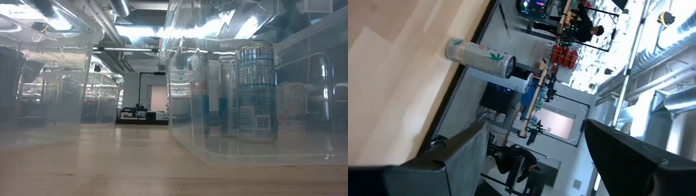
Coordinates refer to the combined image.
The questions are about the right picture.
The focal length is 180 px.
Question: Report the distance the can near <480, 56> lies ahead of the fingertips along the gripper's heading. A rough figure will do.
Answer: 12 inches.

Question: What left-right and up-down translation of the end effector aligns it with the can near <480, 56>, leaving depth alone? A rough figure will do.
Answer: Left 4 inches / up 0 inches.

